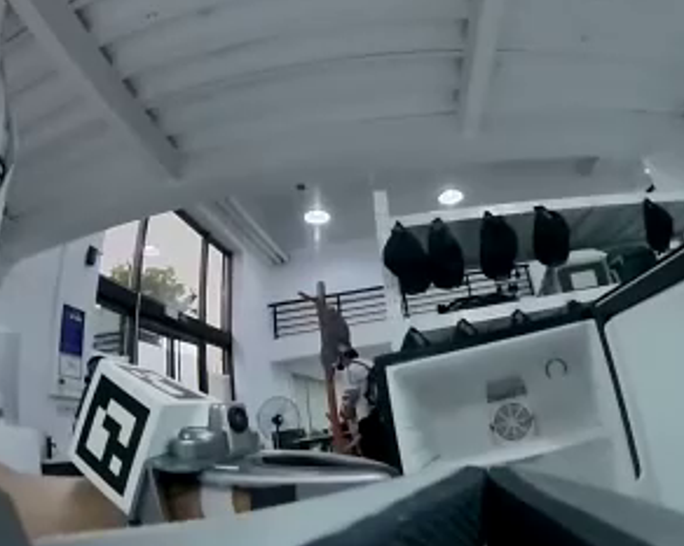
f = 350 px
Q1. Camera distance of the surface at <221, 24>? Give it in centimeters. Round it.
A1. 165 centimeters

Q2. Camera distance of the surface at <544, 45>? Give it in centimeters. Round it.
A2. 162 centimeters

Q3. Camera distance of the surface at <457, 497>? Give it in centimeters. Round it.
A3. 8 centimeters

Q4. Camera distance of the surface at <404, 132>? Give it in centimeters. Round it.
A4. 225 centimeters

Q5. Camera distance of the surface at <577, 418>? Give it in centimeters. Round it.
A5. 59 centimeters

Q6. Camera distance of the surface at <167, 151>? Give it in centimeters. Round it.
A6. 232 centimeters

